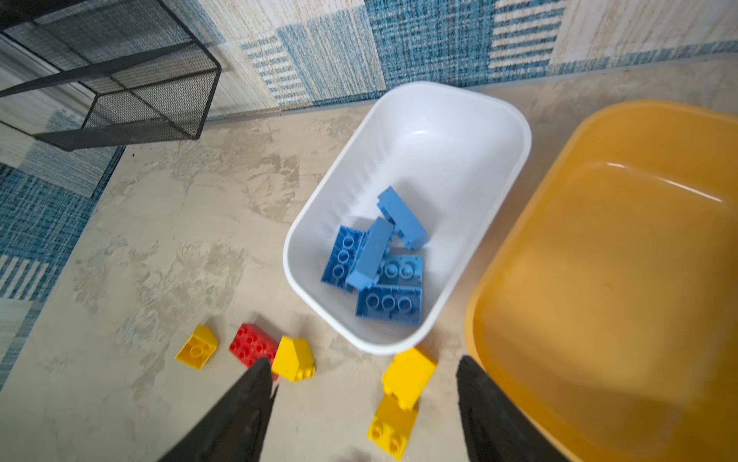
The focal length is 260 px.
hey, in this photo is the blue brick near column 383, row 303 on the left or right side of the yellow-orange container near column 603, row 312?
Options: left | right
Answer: left
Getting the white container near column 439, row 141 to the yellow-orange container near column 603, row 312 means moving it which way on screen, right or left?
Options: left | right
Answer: right
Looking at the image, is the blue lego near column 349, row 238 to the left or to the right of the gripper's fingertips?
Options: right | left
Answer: left
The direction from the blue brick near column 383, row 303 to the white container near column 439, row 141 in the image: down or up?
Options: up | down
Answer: up
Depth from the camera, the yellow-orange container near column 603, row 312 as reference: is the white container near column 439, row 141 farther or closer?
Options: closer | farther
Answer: farther
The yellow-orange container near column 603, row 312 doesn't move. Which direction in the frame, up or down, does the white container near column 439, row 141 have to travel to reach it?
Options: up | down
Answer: down
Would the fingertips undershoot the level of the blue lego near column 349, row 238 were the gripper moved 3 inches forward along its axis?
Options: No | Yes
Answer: Yes
